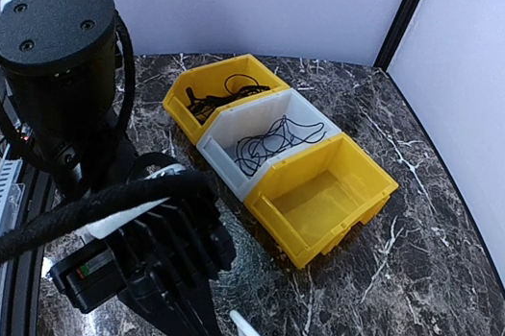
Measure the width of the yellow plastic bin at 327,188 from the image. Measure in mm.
I'd put it at 121 millimeters.
